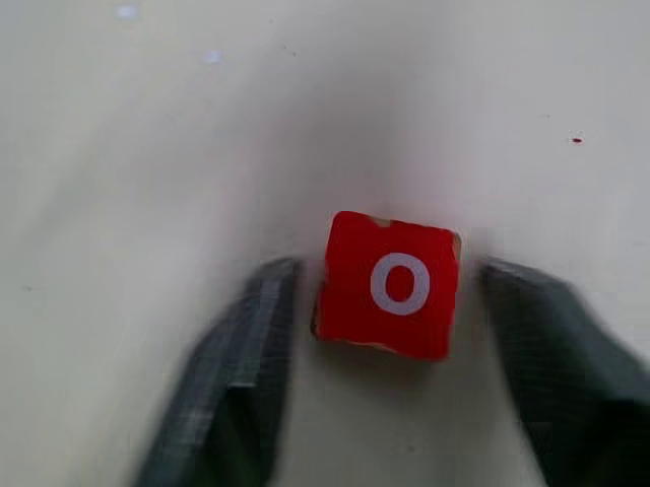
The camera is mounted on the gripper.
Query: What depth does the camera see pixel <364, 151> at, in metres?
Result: 0.114 m, roughly.
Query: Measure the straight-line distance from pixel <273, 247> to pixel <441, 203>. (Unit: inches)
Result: It's about 1.8 in.
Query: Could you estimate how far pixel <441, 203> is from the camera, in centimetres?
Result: 10.8 cm from the camera.
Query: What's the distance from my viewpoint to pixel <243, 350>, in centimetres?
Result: Pixel <243, 350> sits about 6.6 cm away.
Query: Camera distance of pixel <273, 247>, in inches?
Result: Estimated at 4.2 in.
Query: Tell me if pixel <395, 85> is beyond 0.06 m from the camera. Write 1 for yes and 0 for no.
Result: 1
